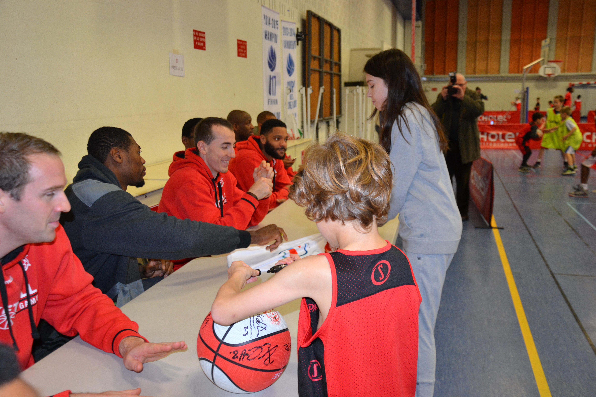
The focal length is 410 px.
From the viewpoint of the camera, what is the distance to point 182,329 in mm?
1484

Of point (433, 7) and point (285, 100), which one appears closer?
point (285, 100)

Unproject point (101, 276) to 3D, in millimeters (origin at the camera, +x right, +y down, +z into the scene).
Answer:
(-892, 355, 1877)

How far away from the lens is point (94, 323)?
1406 millimetres

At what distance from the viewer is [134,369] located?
4.02 feet

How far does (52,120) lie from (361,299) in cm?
273

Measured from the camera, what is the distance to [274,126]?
13.0ft

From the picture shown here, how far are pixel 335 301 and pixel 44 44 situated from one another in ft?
9.20

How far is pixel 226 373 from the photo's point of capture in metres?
1.12

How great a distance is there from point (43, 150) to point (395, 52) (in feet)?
4.72

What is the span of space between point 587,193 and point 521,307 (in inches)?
180

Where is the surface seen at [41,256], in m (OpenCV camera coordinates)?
(-0.86, 0.20, 1.40)

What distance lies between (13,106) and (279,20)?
16.6ft

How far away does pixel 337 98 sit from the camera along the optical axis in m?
10.5

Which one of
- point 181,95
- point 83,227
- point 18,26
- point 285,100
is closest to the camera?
point 83,227

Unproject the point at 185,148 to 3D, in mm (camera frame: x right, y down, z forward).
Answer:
(-1179, -519, 4332)

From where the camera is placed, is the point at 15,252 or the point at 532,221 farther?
the point at 532,221

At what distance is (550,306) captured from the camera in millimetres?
3223

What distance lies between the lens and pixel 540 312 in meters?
3.13

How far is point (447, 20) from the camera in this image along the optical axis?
19.9 metres

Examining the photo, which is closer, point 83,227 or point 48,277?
point 48,277

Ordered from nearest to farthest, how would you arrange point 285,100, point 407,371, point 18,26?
point 407,371 → point 18,26 → point 285,100

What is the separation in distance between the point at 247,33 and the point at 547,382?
5.22m
